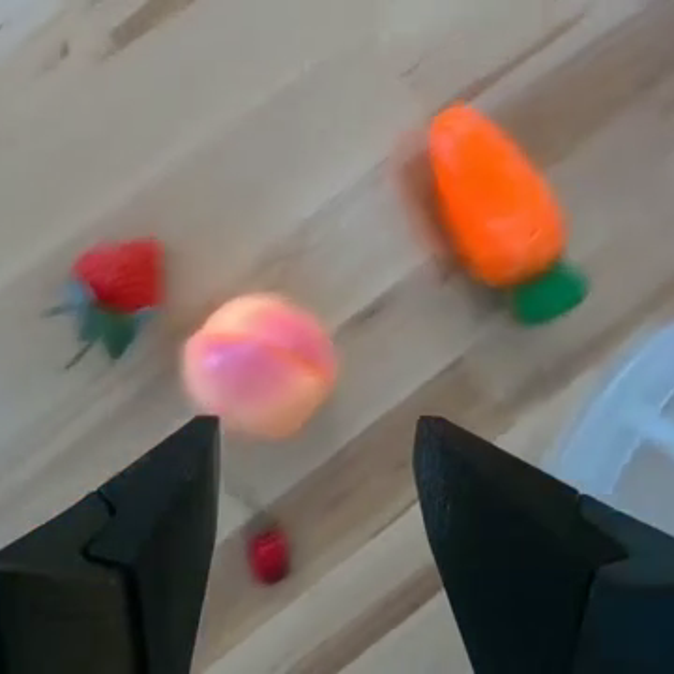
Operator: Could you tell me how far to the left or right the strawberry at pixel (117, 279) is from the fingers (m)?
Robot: Left: 0.063 meters.
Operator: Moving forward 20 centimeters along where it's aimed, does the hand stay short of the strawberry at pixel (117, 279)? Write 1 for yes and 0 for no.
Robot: 0
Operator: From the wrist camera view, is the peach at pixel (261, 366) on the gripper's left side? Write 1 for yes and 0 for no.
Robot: 1
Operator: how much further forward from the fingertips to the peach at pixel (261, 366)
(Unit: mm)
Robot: 90 millimeters.
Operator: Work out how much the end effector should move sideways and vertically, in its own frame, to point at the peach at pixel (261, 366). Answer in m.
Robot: Left: 0.015 meters / down: 0.021 meters.
